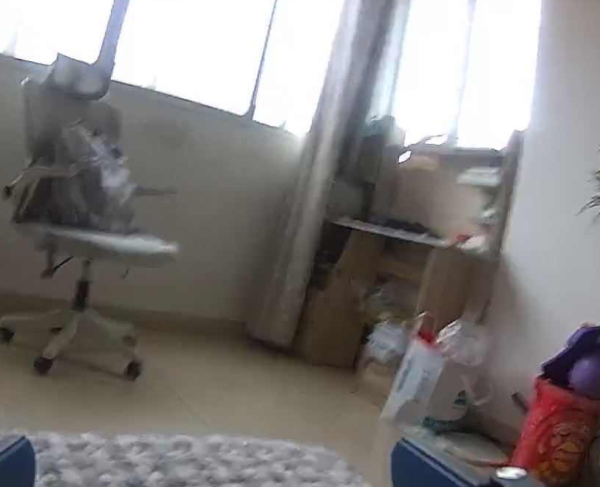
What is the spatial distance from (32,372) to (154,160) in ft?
3.966

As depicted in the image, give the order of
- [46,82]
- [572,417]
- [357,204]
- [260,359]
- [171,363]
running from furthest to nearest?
1. [357,204]
2. [260,359]
3. [171,363]
4. [46,82]
5. [572,417]

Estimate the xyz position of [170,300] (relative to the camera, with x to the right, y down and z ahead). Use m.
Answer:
(-0.625, 0.274, 2.615)

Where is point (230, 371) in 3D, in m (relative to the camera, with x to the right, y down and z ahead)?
(-0.279, 0.525, 2.215)

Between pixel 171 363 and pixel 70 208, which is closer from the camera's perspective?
pixel 70 208

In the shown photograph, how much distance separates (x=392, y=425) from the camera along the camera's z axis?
6.676 ft

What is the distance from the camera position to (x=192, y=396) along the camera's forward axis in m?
1.818

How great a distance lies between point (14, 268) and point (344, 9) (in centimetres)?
210.2

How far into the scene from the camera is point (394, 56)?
2.992 metres

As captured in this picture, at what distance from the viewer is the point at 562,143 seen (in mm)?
2051

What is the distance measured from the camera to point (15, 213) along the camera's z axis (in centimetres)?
175.7

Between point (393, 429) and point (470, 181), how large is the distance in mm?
1146

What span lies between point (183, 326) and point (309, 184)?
932 millimetres

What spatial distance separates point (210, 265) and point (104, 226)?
37.94 inches

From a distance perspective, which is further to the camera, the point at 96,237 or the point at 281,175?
the point at 281,175

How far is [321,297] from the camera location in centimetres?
265.9

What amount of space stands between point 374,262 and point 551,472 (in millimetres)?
1426

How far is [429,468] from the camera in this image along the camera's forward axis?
111mm

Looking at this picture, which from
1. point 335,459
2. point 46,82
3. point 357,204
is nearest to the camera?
point 335,459

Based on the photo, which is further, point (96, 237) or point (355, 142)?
point (355, 142)

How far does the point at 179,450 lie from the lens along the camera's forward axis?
49.4 centimetres

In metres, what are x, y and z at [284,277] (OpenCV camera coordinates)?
(-0.077, 0.167, 2.695)

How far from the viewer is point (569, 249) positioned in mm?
1934
